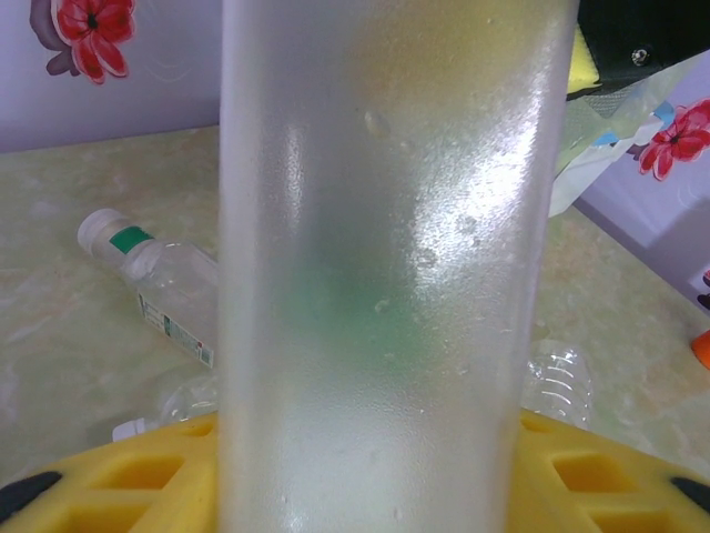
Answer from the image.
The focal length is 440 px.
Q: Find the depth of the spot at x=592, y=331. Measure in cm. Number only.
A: 49.1
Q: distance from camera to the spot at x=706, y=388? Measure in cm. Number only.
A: 48.4
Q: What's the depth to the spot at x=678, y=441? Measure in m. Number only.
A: 0.420
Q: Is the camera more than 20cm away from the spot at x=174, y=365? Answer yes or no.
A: Yes.
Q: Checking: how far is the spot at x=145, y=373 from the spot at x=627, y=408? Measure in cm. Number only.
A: 44.3
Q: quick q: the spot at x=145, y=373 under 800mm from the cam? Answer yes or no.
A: Yes.
